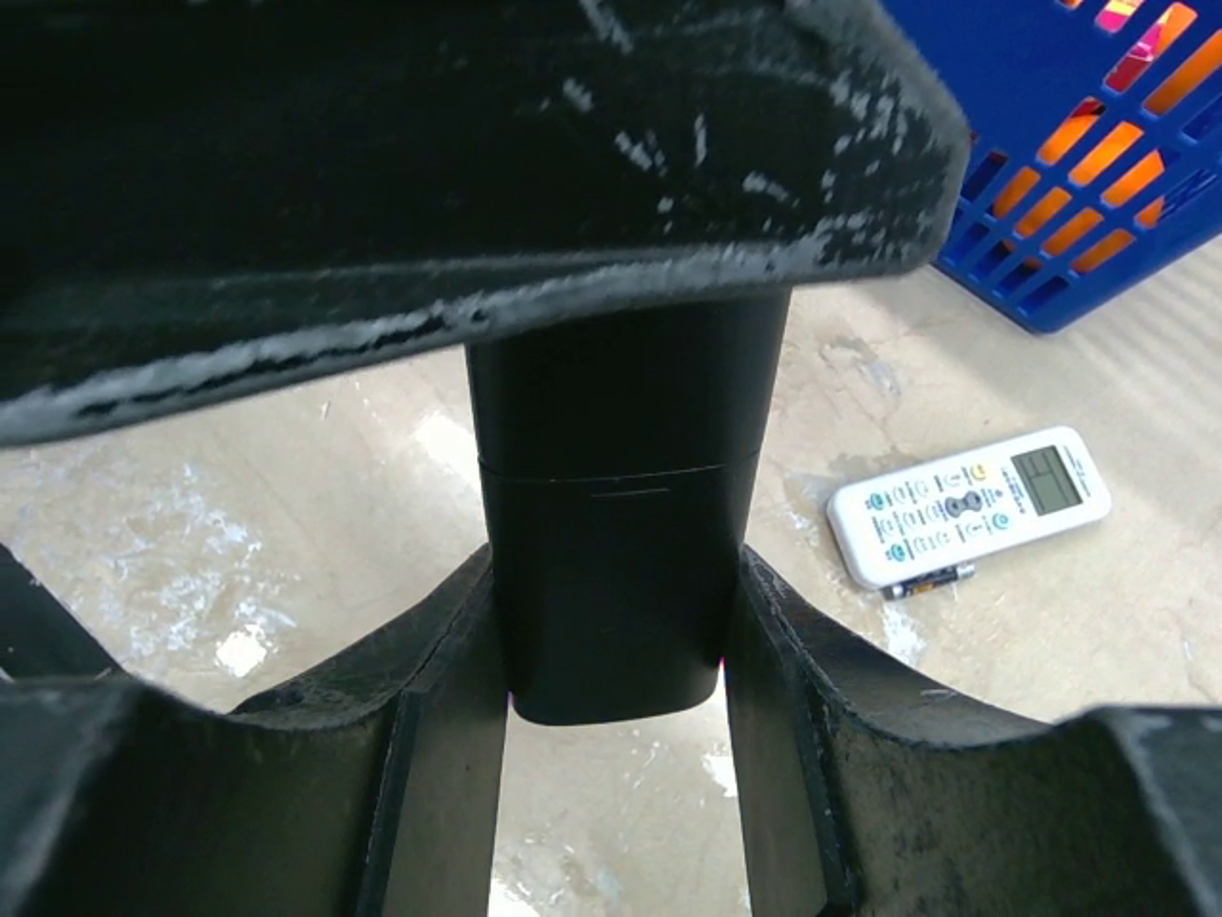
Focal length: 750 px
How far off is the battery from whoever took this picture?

Around 351 mm.

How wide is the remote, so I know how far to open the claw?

Just about 48 mm.

